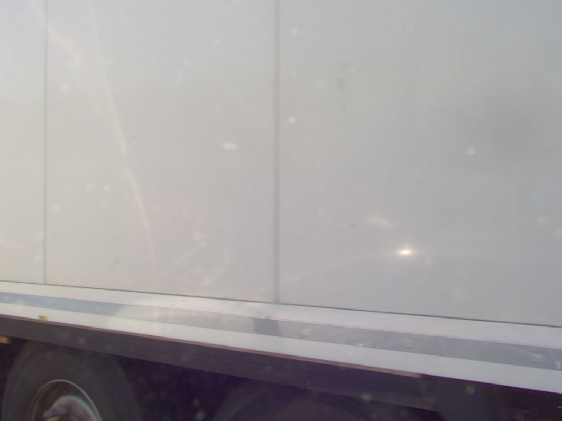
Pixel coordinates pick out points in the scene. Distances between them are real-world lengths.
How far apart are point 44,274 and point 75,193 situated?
0.38m

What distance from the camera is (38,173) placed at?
90.7 inches

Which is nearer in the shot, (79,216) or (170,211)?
(170,211)

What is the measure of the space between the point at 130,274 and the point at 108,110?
640mm

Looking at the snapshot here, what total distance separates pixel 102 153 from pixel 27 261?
63 centimetres

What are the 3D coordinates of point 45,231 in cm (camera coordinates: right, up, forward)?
(-104, -9, 227)

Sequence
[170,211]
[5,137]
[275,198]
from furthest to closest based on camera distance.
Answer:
[5,137], [170,211], [275,198]

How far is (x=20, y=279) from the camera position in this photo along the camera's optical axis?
7.72 ft

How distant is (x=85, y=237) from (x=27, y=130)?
608mm

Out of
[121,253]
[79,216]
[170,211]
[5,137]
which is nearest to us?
[170,211]

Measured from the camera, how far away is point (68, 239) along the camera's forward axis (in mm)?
2184

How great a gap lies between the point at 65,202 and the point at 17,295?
1.78 ft

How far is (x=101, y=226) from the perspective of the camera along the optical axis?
2087 mm

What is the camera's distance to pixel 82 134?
2.18m

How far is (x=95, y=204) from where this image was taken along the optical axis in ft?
6.99

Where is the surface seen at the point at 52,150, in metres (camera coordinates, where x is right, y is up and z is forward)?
(-1.00, 0.25, 2.28)

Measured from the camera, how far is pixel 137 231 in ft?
6.60

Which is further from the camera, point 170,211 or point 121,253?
point 121,253

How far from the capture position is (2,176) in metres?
2.44

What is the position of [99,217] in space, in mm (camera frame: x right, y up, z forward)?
(-742, -31, 2112)

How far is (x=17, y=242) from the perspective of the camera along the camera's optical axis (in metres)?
2.37

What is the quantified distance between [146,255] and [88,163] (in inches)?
19.0
